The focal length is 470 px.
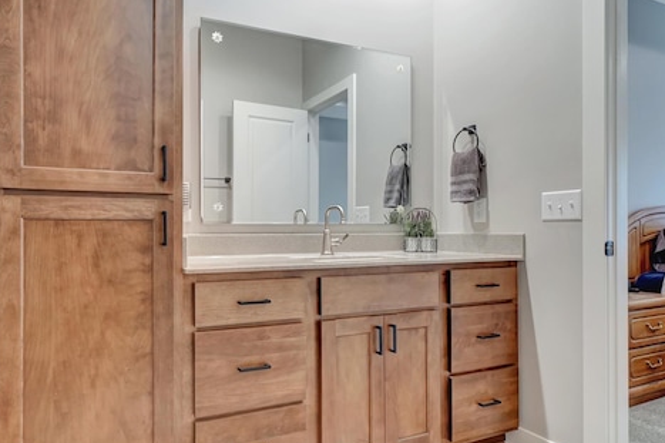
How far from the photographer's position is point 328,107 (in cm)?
239

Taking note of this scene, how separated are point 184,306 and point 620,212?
159 centimetres

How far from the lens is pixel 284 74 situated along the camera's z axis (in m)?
2.28

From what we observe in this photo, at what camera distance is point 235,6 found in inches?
85.4

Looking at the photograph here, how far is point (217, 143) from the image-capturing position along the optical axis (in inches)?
82.8

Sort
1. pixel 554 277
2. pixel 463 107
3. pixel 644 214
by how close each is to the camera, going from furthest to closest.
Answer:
1. pixel 644 214
2. pixel 463 107
3. pixel 554 277

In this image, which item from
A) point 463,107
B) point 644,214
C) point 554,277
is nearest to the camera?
point 554,277

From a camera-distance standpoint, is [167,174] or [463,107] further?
[463,107]

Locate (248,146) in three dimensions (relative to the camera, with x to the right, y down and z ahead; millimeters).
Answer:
(-393, -348, 2176)

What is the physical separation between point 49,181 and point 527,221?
185 centimetres

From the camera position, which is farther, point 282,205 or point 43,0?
point 282,205

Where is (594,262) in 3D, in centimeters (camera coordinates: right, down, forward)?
(97, 16, 183)

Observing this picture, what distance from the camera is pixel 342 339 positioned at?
170 cm

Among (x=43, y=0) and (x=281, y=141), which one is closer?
(x=43, y=0)

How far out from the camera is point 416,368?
185 cm

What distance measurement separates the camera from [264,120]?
7.32 ft

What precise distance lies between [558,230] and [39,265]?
6.17 feet

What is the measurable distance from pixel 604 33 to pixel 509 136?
1.74 ft

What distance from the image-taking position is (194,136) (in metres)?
2.06

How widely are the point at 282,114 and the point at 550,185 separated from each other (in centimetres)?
122

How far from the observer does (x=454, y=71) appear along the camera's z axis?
8.39 ft

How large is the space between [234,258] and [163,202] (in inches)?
24.5

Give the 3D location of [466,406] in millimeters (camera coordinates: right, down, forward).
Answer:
(546, 763, 1962)
